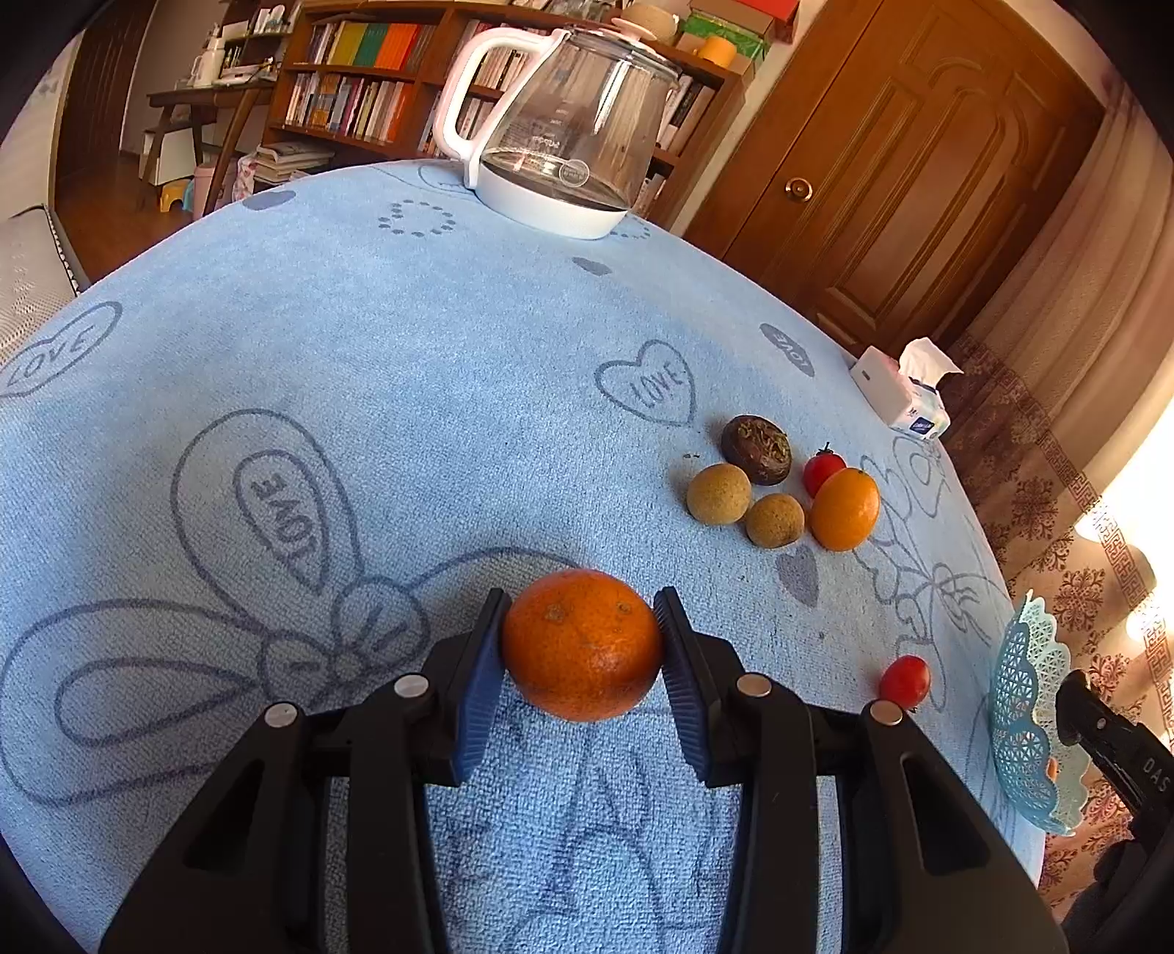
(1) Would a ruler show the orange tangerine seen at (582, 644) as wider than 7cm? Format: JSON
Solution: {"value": false}
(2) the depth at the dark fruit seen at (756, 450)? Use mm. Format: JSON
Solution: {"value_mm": 214}
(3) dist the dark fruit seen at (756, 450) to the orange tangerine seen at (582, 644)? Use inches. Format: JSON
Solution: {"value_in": 6.2}
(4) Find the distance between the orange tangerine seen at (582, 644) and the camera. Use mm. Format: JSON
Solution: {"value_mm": 92}
